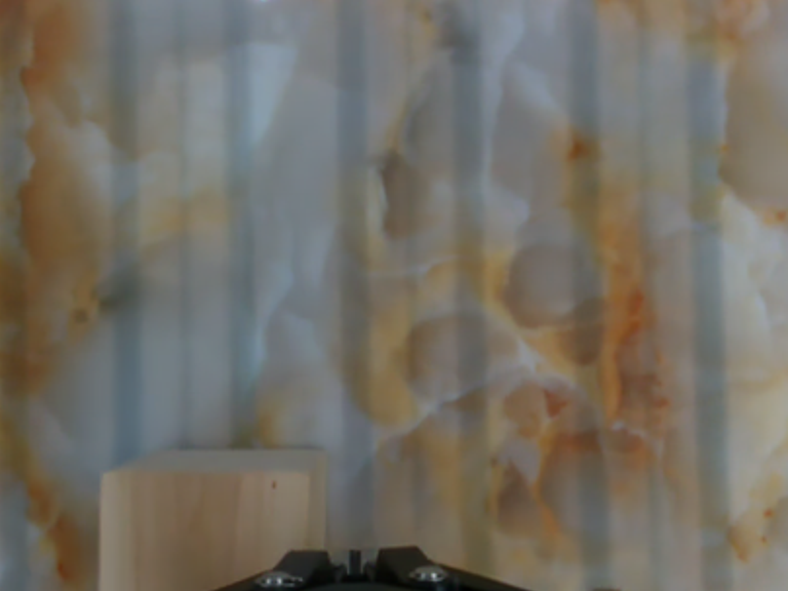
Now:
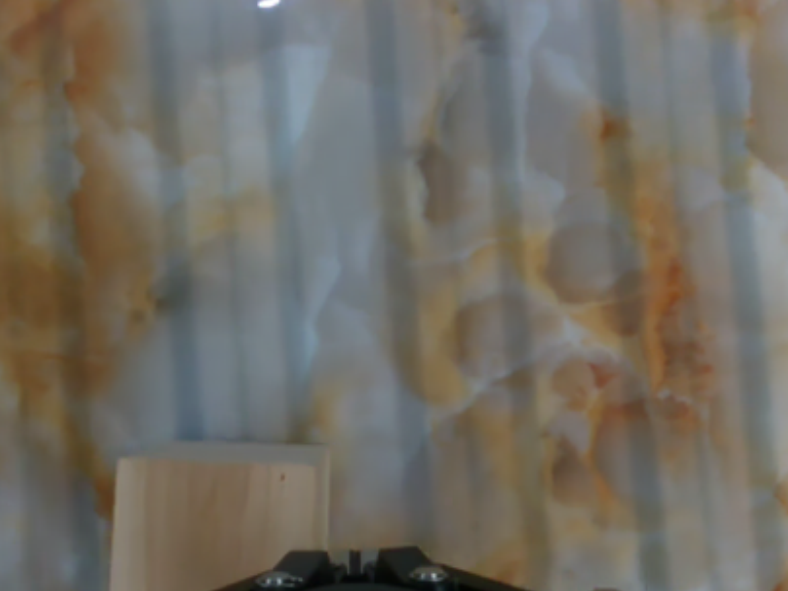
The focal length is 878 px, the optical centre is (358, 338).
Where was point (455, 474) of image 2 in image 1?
[399, 496]
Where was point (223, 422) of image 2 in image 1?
[163, 429]
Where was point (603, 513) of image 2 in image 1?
[549, 545]
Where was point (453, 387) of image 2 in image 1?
[402, 406]
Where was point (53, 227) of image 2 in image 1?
[0, 217]
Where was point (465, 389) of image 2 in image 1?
[414, 408]
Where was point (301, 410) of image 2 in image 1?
[244, 421]
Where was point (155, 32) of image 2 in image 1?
[116, 22]
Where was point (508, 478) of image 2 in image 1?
[453, 504]
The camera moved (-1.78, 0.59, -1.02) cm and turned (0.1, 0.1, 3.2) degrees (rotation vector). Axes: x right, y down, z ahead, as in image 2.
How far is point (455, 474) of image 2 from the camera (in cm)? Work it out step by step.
Match in image 1: (399, 496)
Lens distortion: small
Corrected for the turn = (399, 496) rotated by (-0.1, -0.1, -3.2) degrees = (406, 495)
Parallax in x = 406 - 455 = -49 px
Pixels from centre = 406 - 358 = 48 px
Depth = (focal length * move right - pixels from centre * move ahead) / parallax = (878 * (-1.78) - 48 * (-1.02)) / (-49) = (-1562.84 - (-48.96)) / (-49) = -1513.88 / (-49) = 30.9 cm
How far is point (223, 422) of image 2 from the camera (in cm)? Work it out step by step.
Match in image 1: (163, 429)
Lens distortion: small
Corrected for the turn = (163, 429) rotated by (-0.1, -0.1, -3.2) degrees = (167, 441)
Parallax in x = 167 - 223 = -56 px
Pixels from centre = 167 - 358 = -191 px
Depth = (focal length * move right - pixels from centre * move ahead) / parallax = (878 * (-1.78) - (-191) * (-1.02)) / (-56) = (-1562.84 - 194.82) / (-56) = -1757.66 / (-56) = 31.4 cm
